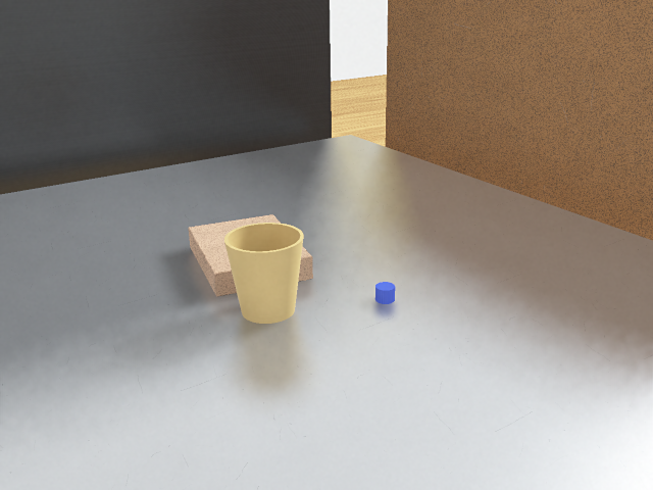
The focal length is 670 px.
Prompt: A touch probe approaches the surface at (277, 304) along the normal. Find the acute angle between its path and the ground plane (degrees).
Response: 8°.

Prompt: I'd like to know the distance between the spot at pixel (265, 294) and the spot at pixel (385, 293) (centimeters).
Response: 11.9 cm.

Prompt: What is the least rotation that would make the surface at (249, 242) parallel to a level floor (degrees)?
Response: 81°.

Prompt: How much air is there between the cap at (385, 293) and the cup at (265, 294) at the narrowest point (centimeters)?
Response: 7.7 cm.

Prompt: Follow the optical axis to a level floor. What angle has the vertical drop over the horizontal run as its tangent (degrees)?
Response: 23°.

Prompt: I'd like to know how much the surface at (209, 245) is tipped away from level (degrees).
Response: 0°.

